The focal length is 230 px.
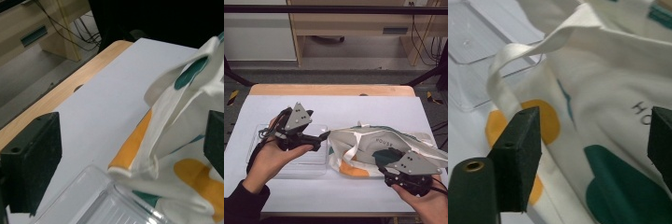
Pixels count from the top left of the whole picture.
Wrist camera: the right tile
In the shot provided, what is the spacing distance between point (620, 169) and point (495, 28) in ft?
1.191

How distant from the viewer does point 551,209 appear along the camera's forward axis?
220mm

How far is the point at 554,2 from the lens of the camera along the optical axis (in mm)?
192

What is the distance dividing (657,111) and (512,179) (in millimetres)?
61

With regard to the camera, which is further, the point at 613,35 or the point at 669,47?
the point at 613,35

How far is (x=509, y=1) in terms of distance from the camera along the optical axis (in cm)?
51.7

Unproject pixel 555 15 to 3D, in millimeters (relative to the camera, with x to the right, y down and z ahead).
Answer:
(-4, -83, 197)

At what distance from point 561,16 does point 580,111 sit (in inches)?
3.24

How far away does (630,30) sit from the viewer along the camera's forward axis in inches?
6.16

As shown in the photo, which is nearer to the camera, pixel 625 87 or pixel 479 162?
pixel 479 162

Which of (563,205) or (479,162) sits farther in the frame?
(563,205)

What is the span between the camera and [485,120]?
0.294 meters

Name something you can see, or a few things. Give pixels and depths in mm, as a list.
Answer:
- fabric [628, 141]: 176 mm

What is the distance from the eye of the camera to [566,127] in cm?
27.5

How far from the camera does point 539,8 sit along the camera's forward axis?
20.5 cm

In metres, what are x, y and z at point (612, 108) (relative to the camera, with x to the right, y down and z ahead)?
(0.042, -0.003, 0.182)

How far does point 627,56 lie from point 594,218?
147 mm

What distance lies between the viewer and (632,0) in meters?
0.144
